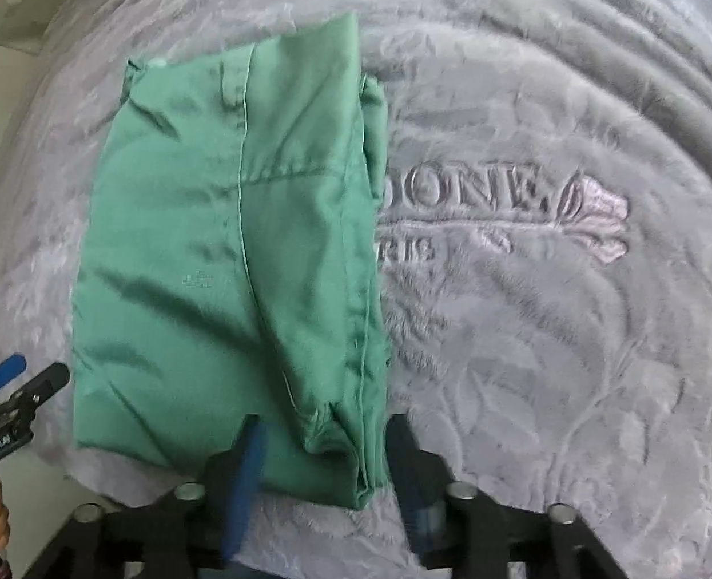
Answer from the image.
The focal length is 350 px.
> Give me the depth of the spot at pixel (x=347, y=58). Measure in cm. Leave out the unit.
15.6
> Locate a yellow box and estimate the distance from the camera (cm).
not found
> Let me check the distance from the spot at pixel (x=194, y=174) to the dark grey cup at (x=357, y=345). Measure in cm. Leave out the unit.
dark grey cup not found
